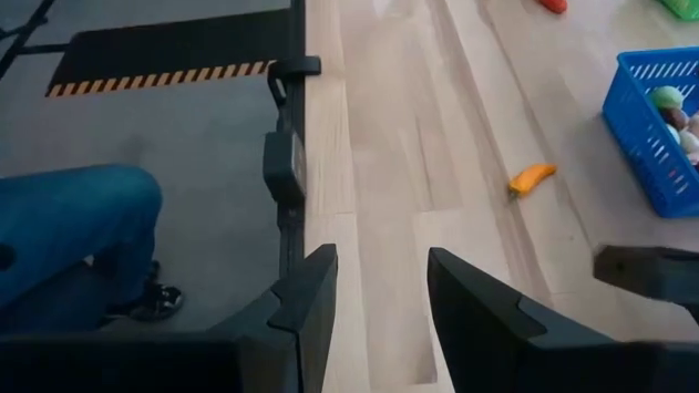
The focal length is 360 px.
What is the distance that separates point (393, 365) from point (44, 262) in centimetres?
61.5

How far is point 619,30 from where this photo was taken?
16.48 inches

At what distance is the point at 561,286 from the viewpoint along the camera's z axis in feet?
0.887

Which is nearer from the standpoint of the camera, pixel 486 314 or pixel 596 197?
pixel 486 314

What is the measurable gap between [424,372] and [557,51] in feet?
1.234

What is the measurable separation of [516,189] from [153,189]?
0.662m

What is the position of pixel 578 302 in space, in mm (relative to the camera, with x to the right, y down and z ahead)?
(170, 79, 263)

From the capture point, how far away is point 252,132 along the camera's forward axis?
1.473m

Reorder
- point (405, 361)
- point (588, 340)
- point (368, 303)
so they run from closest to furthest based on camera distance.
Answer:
point (588, 340), point (405, 361), point (368, 303)

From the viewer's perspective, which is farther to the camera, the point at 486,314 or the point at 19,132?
the point at 19,132

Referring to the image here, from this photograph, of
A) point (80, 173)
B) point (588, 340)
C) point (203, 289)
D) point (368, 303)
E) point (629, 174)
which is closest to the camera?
point (588, 340)

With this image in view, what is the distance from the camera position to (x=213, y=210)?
129.9 cm

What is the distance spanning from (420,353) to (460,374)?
0.611 feet

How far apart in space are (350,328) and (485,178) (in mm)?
176

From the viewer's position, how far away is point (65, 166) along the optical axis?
1.434 metres

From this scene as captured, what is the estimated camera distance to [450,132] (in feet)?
1.159

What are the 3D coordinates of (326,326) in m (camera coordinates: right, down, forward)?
(-0.006, 0.031, 0.086)

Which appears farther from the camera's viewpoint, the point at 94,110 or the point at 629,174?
the point at 94,110

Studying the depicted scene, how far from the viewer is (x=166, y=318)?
43.77 inches

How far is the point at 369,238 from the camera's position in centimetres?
30.0

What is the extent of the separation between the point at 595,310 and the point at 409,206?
0.518 ft

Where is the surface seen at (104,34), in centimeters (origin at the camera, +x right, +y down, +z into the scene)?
(-126.7, -83.6, 185.8)

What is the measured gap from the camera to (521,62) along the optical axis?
0.399m
